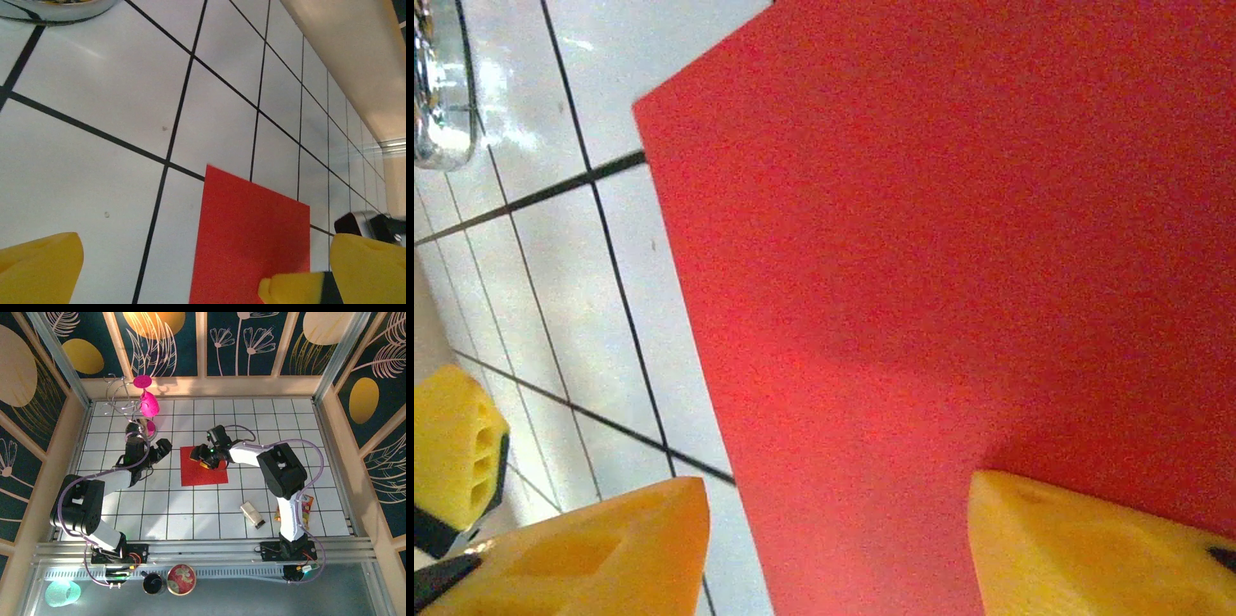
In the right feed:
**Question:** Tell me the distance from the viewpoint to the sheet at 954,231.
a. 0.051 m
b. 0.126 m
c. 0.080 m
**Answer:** c. 0.080 m

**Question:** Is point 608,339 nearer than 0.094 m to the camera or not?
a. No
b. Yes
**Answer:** a. No

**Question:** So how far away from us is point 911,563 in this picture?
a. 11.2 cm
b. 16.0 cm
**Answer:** a. 11.2 cm

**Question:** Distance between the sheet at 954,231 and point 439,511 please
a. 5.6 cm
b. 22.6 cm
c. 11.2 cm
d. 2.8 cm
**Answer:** b. 22.6 cm

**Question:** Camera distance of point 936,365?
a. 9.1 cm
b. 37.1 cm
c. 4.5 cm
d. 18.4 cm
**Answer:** a. 9.1 cm

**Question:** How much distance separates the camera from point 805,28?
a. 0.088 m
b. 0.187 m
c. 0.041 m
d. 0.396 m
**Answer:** a. 0.088 m

